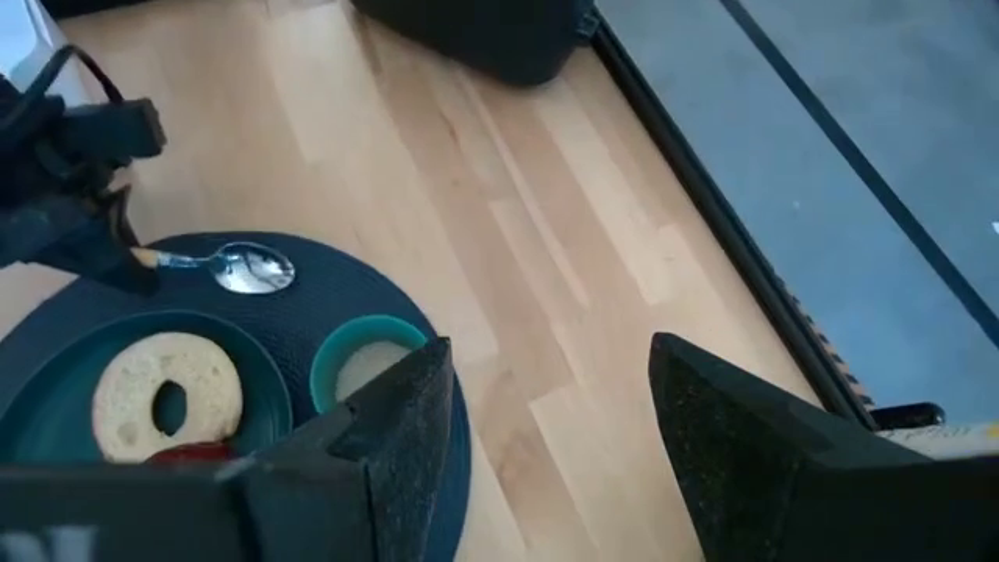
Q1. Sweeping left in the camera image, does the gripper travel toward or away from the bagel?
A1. toward

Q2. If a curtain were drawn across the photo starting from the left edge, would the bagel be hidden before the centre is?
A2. yes

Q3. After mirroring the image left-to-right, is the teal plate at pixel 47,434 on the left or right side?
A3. right

